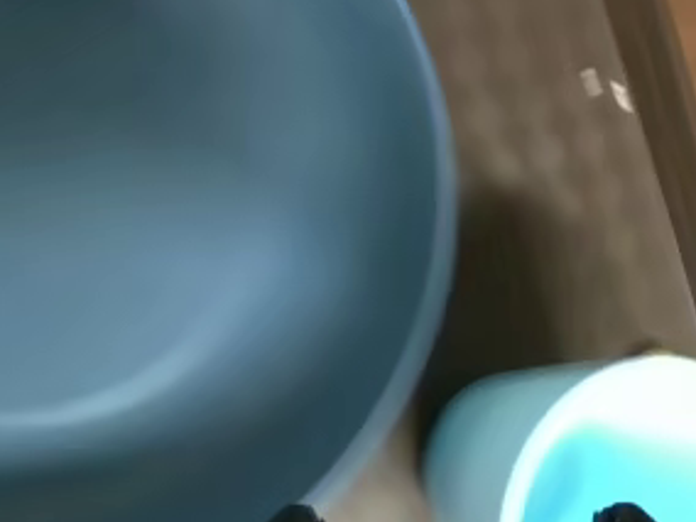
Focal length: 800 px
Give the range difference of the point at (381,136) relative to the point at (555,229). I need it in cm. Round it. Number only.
-5
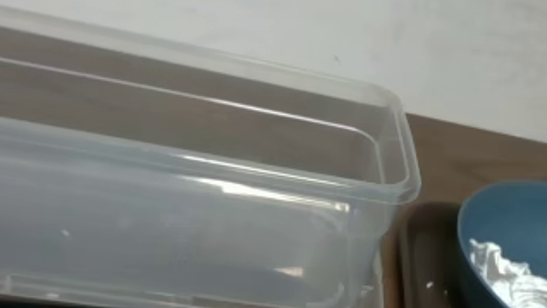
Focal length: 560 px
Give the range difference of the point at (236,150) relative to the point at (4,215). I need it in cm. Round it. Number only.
10
